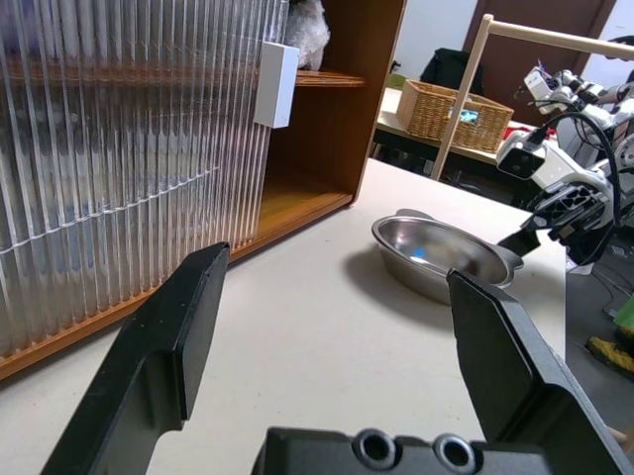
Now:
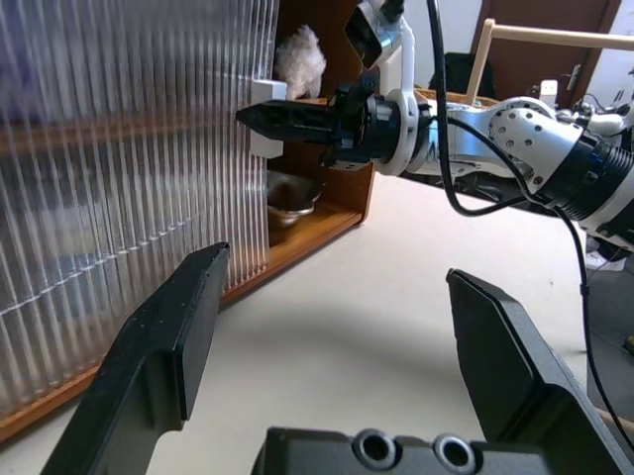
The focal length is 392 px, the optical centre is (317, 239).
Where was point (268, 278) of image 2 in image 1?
[256, 251]
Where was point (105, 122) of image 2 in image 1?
[110, 65]
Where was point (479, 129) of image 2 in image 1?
moved
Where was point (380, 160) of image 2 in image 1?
moved
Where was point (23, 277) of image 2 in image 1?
[12, 222]
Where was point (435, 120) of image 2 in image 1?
moved
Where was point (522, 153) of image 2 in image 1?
moved
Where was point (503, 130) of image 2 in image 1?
moved
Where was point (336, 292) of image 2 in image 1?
[325, 269]
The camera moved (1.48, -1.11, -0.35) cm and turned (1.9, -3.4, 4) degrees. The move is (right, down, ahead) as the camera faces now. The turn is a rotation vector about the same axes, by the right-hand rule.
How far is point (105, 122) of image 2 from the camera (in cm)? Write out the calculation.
Same point in image 1: (110, 65)
Lens distortion: small
Without the rotation = (110, 65) rotated by (-1.9, 3.4, -4) degrees = (131, 98)
Parallax in x = 131 - 105 = 26 px
Pixels from centre = 131 - 317 = -186 px
Depth = (focal length × move right - pixels from centre × move ahead) / parallax = (392 × 1.48 - (-186) × (-0.35)) / 26 = (580.16 - 65.1) / 26 = 515.06 / 26 = 19.8 cm
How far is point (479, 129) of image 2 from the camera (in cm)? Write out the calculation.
Same point in image 1: it moved, so can't triangulate
Estimated depth ≈ 29.6 cm
